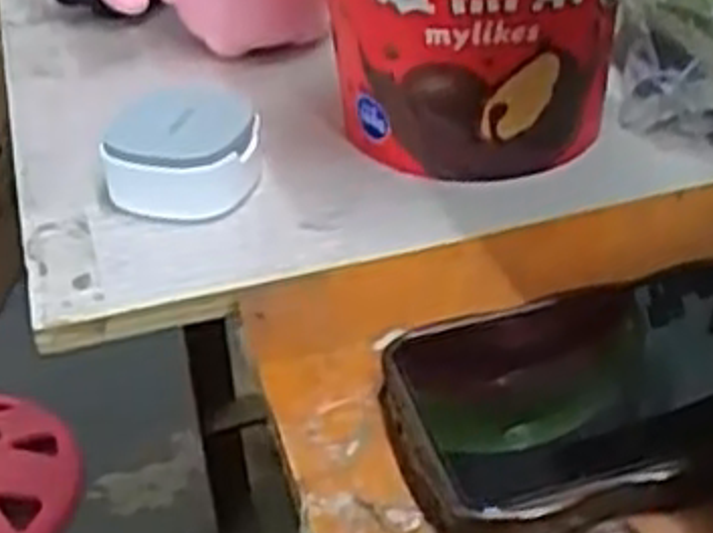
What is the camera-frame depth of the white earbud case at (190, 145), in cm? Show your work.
Edge pixels: (98, 153), (260, 153)
Physical size parallel to the image plane ≈ 6.1 cm
Size in pixels = 260 - 98 = 162 px
Focal length ≈ 1230 px
Distance from the camera = focal length · physical size / size in pixels = 1230 · 6.1 / 162 = 46.3 cm
